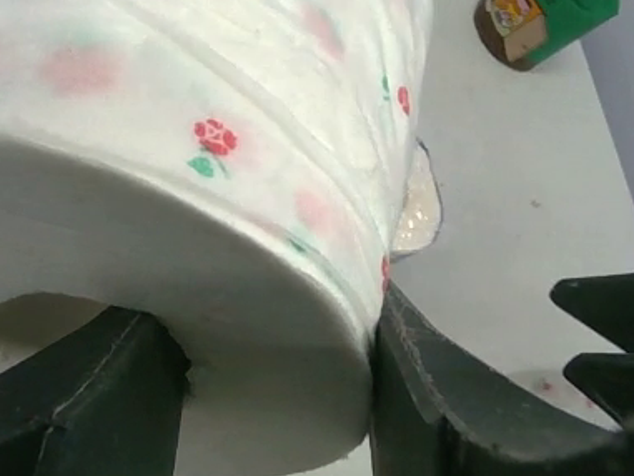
range to the point at (x=465, y=361) - 10 cm
the point at (x=523, y=203) or the point at (x=92, y=342) farther away - the point at (x=523, y=203)
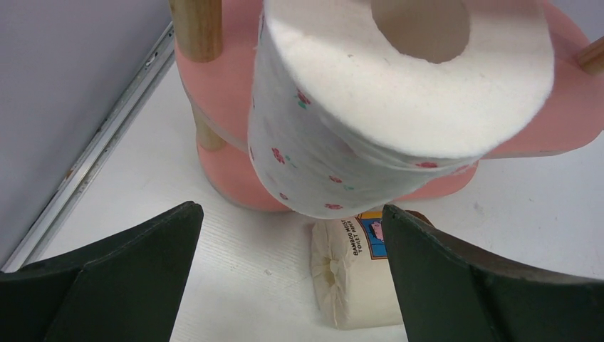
range to the point at (x=140, y=37) - 41 cm
the point at (x=574, y=39) or the point at (x=481, y=154) farther away - the point at (x=574, y=39)
